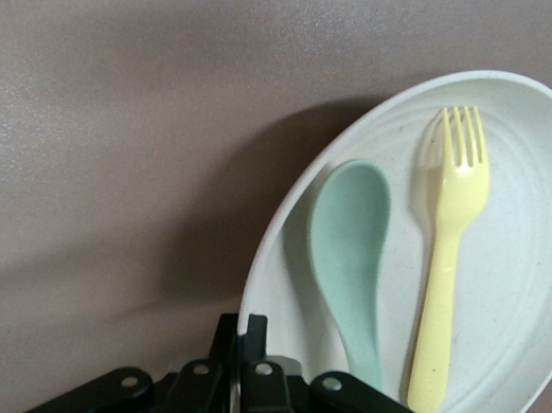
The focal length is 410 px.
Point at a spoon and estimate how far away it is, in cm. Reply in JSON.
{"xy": [351, 204], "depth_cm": 16.6}
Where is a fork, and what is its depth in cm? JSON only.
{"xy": [463, 186], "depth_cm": 18.9}
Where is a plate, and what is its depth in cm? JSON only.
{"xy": [530, 258], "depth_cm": 22.8}
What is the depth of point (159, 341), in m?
0.18
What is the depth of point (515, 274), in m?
0.23
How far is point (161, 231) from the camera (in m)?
0.17
